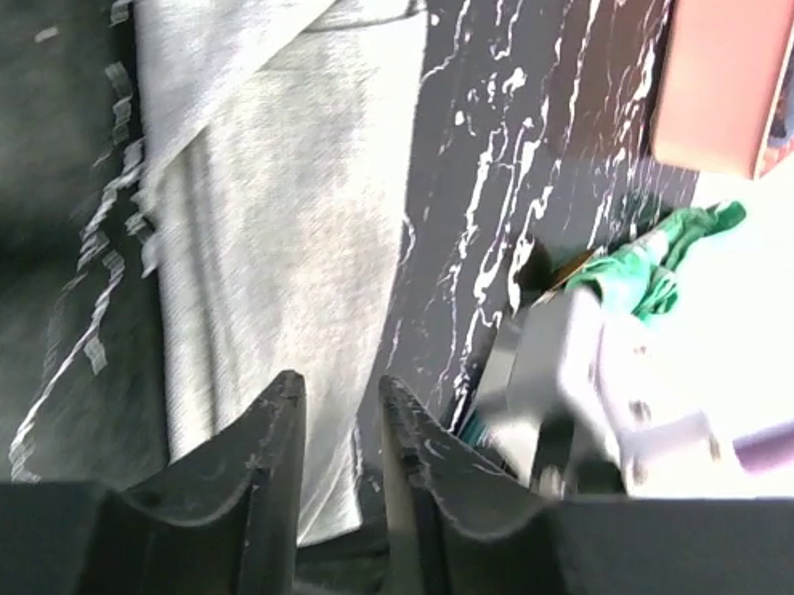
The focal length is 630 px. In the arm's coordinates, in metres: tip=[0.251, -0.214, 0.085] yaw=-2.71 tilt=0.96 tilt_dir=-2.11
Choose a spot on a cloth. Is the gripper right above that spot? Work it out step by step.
Cloth: at (281, 40)
Where the gripper would land: (161, 307)
Gap right in the picture ~ 0.040 m
Gap up in the picture ~ 0.077 m
Picture right, in the arm's axes = (cos(yaw), sin(yaw)) = (cos(-2.71), sin(-2.71)) = (-0.908, -0.418)
Picture up, in the arm's axes = (-sin(yaw), cos(yaw)) = (0.418, -0.908)
Move = gap right * picture right + gap up * picture up = 0.040 * (-0.908, -0.418) + 0.077 * (0.418, -0.908) = (-0.004, -0.087) m
Goal = tip + move = (0.251, -0.214) + (-0.004, -0.087) = (0.247, -0.301) m
Length of the move = sqrt((-0.004)**2 + (-0.087)**2) = 0.087 m
Lined up (within 0.02 m)? 0.087 >= 0.02, so no
